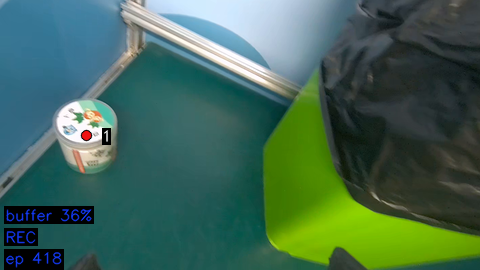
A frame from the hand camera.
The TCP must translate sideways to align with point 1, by one hundred seventy-one millimetres left.
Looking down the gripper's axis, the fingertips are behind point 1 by two hundred twenty millimetres.
